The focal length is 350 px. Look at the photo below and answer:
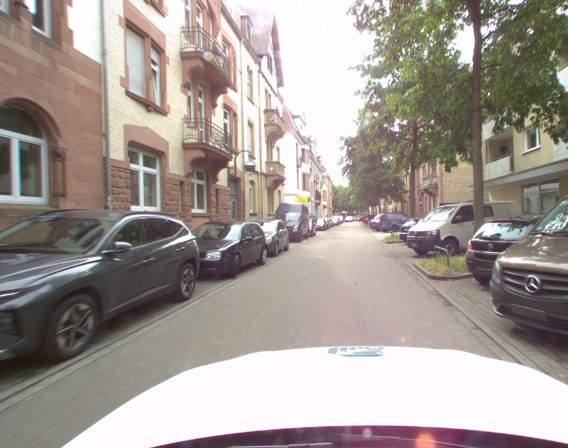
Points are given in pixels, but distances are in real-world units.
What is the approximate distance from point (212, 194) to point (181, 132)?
3601 millimetres

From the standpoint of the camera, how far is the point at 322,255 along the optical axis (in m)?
14.1

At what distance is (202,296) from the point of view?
7.18 metres

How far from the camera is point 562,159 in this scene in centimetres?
1151

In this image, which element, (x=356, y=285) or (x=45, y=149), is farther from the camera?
(x=45, y=149)

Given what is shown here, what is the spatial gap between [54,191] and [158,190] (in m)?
4.36

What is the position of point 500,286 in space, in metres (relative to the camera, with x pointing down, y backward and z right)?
(0.80, -4.02, 2.77)

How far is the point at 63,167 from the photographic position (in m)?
9.07

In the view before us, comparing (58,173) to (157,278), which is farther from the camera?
(58,173)

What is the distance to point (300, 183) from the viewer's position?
43.6 m

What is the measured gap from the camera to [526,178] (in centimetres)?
1479

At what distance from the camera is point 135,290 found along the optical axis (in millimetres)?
5625

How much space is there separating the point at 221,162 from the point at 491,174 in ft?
55.5

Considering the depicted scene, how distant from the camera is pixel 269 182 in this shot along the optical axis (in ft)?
85.3

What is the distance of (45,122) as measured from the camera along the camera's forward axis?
8.76m

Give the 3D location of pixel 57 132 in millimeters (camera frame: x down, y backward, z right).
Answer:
(-2055, -8942, -4931)

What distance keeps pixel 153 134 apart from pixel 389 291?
960cm

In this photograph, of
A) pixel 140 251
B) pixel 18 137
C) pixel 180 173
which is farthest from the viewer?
pixel 180 173

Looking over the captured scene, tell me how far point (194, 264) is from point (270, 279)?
2.22 metres

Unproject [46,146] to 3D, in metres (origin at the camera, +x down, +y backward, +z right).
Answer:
(-1.73, -8.93, -5.13)

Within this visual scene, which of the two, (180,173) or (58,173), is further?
(180,173)

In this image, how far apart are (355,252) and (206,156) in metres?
7.75

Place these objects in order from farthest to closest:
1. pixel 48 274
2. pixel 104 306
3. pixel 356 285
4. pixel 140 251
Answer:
pixel 356 285
pixel 140 251
pixel 104 306
pixel 48 274
